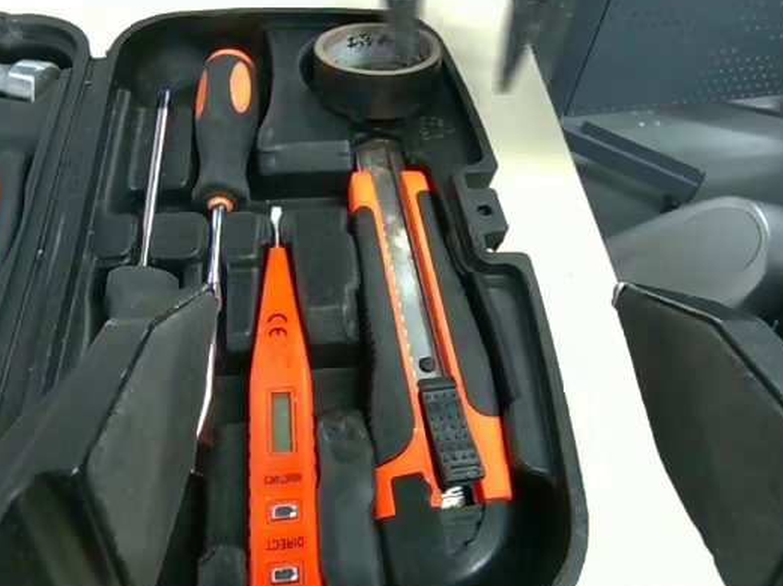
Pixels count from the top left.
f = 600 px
Based on the photo, is the tape roll at (x=362, y=83) too wide to grip with fingers that open to 3 cm?
Yes.
To head to the screwdriver at (x=283, y=471), should the tape roll at (x=362, y=83) move down or up in the image?
down
Judging by depth from the camera, is the screwdriver at (x=283, y=471) closer or farther than the tape roll at (x=362, y=83)?
closer
